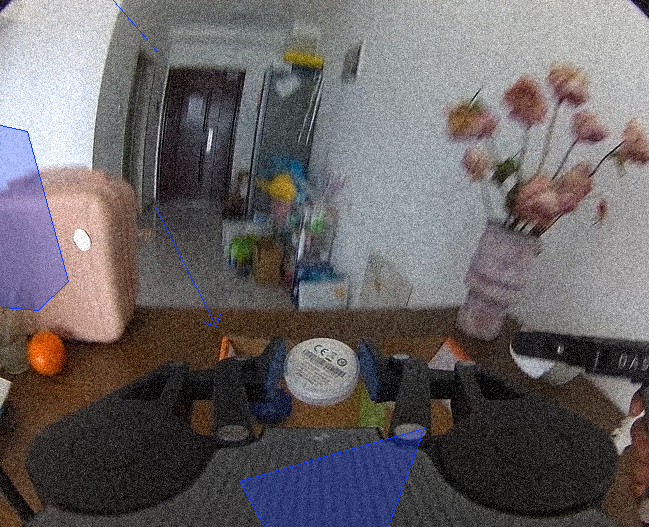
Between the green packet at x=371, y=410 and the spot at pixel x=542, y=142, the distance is 30.3 inches.
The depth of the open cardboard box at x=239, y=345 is 14.2 inches.
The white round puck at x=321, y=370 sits 5.2 inches from the camera.
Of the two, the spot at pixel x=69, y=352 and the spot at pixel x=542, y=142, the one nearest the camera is the spot at pixel x=69, y=352.
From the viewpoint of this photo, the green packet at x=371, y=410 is 13.2 inches away.
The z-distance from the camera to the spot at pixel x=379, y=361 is 4.2 inches.
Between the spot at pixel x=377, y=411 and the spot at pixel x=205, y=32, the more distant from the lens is the spot at pixel x=205, y=32.
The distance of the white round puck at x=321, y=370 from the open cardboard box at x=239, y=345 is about 10.1 inches.
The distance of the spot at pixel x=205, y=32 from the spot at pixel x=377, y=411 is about 182.3 inches.
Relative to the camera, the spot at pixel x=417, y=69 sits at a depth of 44.4 inches.
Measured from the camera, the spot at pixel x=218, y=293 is 80.6 inches away.
